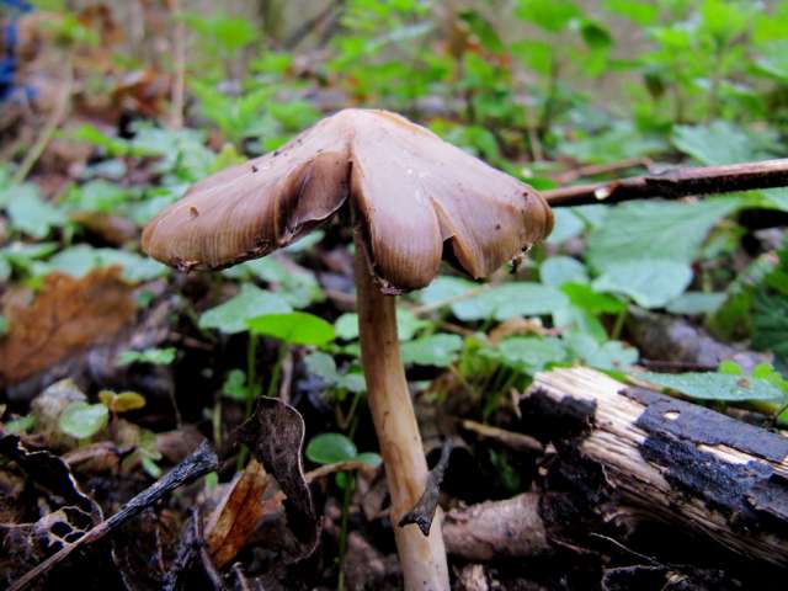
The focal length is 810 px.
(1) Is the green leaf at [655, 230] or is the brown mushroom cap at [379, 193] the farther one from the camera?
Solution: The green leaf.
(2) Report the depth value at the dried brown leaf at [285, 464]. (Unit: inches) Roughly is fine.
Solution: Around 5 inches.
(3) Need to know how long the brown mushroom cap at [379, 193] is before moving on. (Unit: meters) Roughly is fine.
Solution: Around 0.06 meters.
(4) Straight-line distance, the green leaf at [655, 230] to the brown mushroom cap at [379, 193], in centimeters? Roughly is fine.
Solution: Around 11 centimeters.
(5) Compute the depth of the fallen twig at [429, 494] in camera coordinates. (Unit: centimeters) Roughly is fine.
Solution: Around 13 centimeters.
